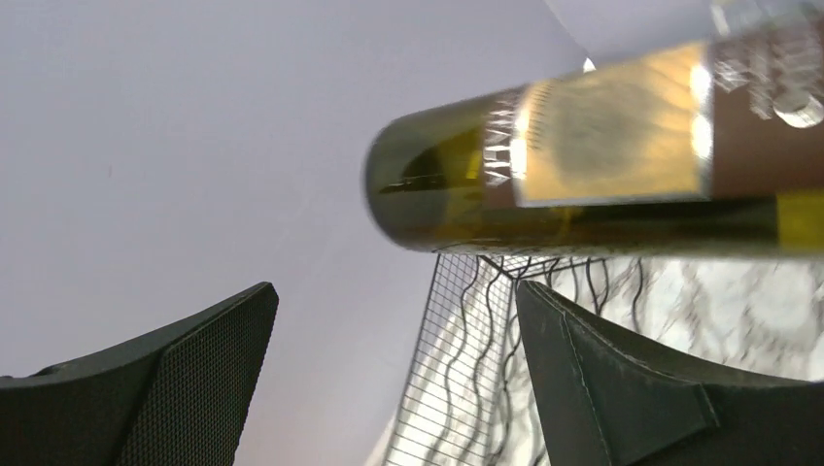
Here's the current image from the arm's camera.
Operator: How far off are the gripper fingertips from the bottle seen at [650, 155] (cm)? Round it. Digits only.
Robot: 9
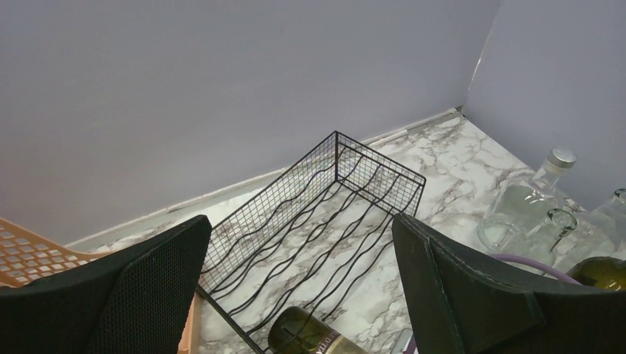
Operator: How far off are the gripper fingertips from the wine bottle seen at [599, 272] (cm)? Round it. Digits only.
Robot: 40
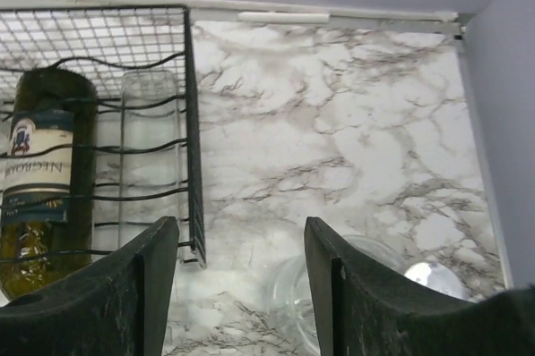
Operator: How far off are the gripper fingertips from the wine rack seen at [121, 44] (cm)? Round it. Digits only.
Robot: 39
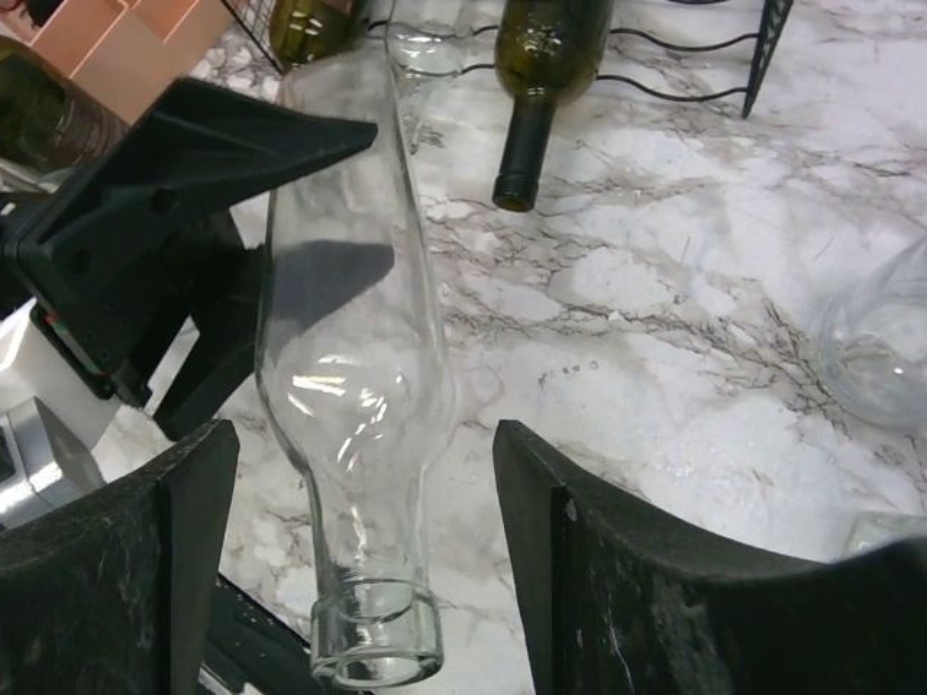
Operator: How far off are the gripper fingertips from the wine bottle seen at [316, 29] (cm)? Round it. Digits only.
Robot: 42
